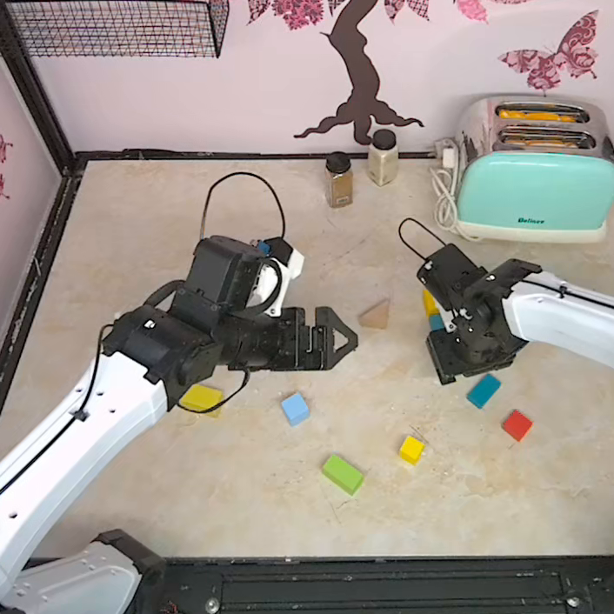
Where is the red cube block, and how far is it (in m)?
(517, 423), 0.896 m
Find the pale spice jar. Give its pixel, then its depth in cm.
(383, 153), 113.3 cm
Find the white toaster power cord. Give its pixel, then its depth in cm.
(447, 153), 108.9 cm
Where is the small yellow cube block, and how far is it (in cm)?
(412, 450), 85.7 cm
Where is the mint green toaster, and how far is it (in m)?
(533, 170), 0.994 m
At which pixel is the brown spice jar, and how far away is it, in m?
(341, 183), 1.111 m
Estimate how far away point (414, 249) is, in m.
0.786
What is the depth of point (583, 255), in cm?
108.6
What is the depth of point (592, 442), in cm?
88.6
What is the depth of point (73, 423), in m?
0.475
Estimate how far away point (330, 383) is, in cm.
94.0
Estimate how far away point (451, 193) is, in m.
1.071
